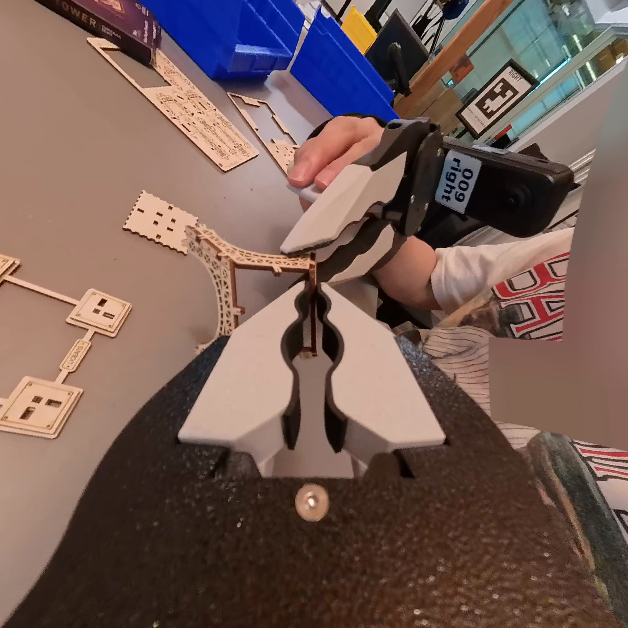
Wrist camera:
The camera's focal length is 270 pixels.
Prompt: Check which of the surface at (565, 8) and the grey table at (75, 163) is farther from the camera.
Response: Comparing the grey table at (75, 163) and the surface at (565, 8), the more distant object is the surface at (565, 8).

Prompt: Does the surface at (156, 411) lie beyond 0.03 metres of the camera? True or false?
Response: true

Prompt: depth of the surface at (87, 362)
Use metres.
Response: The surface at (87, 362) has a depth from the camera of 0.160 metres.

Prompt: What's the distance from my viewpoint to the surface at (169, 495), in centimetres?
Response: The surface at (169, 495) has a depth from the camera of 5.4 centimetres.

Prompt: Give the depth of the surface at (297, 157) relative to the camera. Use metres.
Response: The camera sees the surface at (297, 157) at a depth of 0.184 metres.

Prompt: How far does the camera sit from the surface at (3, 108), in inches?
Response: The distance between the lens and the surface at (3, 108) is 7.5 inches.

